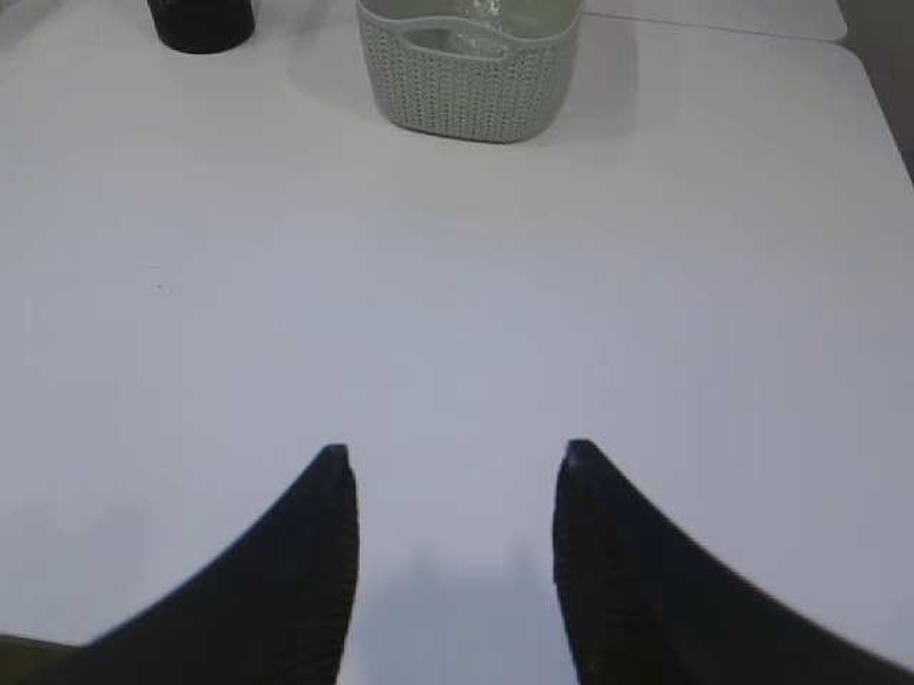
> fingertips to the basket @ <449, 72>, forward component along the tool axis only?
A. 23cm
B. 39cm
B. 39cm
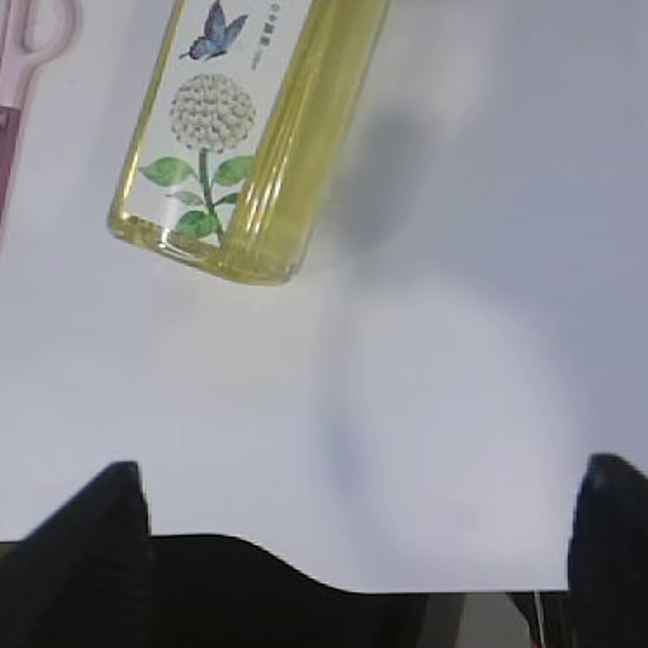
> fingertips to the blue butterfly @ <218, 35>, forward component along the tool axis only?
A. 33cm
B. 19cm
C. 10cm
B. 19cm
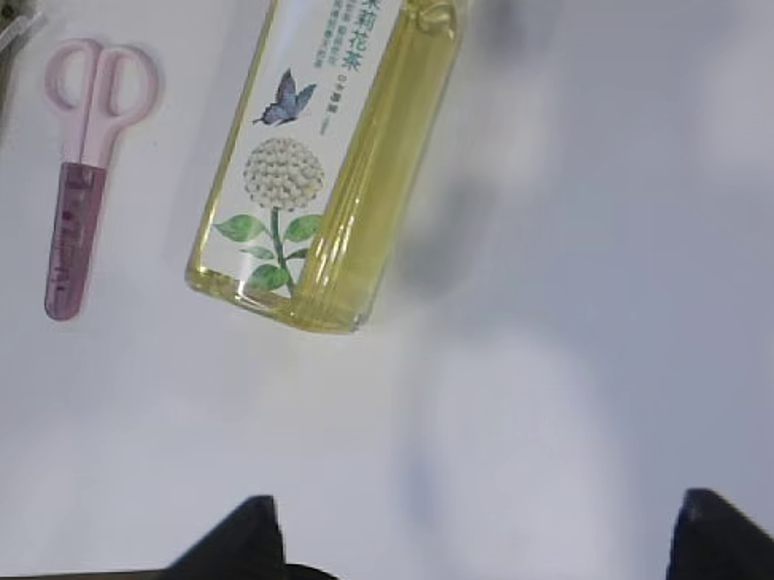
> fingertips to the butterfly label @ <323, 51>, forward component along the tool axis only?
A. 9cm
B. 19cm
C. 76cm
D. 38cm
B. 19cm
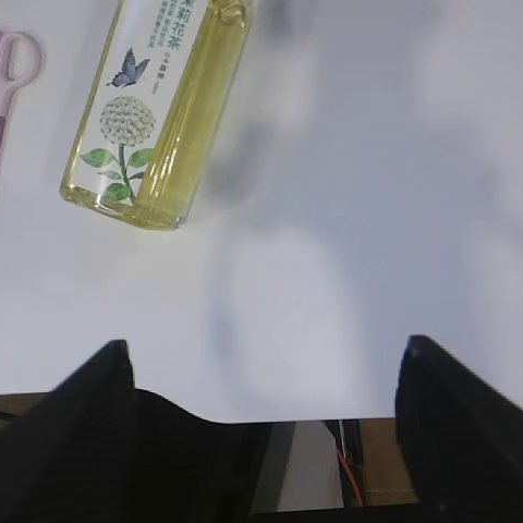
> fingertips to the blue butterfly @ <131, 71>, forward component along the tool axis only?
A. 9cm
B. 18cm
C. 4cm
B. 18cm
